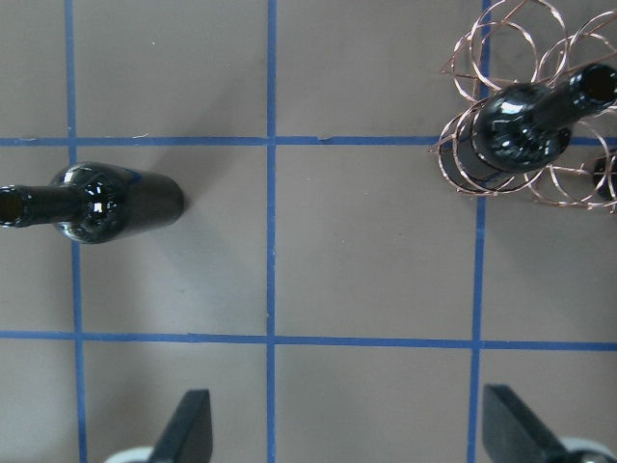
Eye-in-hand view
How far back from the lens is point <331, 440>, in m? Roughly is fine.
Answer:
About 0.55 m.
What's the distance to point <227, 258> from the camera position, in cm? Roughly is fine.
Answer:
About 53 cm.
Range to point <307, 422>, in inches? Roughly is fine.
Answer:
About 21 in.
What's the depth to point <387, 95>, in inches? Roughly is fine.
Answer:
About 20 in.
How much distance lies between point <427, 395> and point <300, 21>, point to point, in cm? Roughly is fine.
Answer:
About 46 cm.
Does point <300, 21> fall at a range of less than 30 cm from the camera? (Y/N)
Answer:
N.
